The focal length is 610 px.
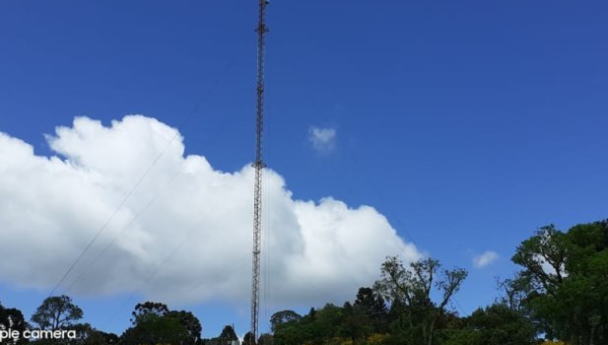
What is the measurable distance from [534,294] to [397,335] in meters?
12.6

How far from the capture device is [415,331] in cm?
5289

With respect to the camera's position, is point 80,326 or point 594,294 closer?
point 594,294

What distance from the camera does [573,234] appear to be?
49814 millimetres

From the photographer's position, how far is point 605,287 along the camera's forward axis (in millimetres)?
43033

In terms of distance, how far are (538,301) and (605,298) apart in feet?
16.1

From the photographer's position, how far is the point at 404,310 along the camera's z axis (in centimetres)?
5680

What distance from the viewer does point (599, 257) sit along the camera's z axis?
44.4m

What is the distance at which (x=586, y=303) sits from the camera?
4348cm

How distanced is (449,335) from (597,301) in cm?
1335

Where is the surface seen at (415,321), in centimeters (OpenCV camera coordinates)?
(1026, 1376, 5633)

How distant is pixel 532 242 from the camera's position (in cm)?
4774

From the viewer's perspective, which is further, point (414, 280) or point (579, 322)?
point (414, 280)

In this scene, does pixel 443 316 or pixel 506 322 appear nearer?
pixel 506 322

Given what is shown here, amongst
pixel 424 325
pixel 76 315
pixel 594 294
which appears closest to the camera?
pixel 594 294

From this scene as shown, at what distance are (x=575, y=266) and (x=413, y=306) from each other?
578 inches

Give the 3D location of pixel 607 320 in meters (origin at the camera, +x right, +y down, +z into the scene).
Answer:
(21.99, 10.74, 44.39)

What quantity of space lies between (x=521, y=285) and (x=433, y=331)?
8.50 m

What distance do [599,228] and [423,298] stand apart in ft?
51.7

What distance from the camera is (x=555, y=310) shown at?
4521 centimetres

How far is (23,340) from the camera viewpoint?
59999mm

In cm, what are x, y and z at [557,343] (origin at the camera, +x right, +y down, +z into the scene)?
(2604, 1758, 6294)

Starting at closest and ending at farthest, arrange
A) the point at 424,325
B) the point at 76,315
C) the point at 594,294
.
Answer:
1. the point at 594,294
2. the point at 424,325
3. the point at 76,315
